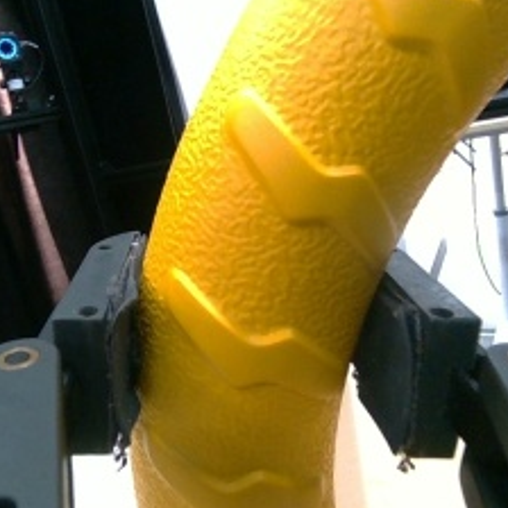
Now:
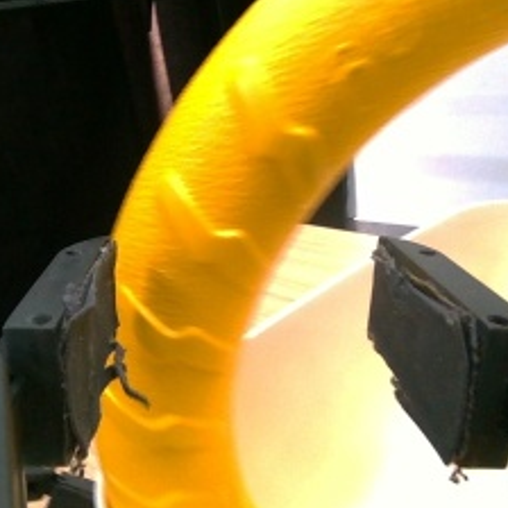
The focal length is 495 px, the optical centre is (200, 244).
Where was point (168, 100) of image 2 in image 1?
[43, 218]
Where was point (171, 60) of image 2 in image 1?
[41, 182]
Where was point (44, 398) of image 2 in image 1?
on the gripper
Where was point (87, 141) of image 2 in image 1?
out of view
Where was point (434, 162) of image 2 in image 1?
hidden
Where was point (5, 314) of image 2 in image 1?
out of view
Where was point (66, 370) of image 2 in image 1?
on the gripper
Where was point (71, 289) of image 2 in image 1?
on the gripper
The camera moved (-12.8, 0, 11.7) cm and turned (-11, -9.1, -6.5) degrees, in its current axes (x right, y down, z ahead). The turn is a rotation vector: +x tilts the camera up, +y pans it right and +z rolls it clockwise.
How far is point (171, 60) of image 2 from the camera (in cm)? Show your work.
Same point in image 1: (41, 182)
Lens distortion: small
Without the rotation = (41, 182) rotated by (11, 9.1, 6.5) degrees = (132, 72)
Parallax in x = 132 - 171 = -39 px
Pixels from centre = 132 - 200 = -68 px
Depth = (focal length * move right - pixels from centre * move ahead) / parallax = (495 * (-12.8) - (-68) * 11.7) / (-39) = (-6336 - (-795.6)) / (-39) = -5540.4 / (-39) = 142.1 cm
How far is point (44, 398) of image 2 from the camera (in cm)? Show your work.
Same point in image 1: it moves with the camera, so can't triangulate
Depth ≈ 7.2 cm
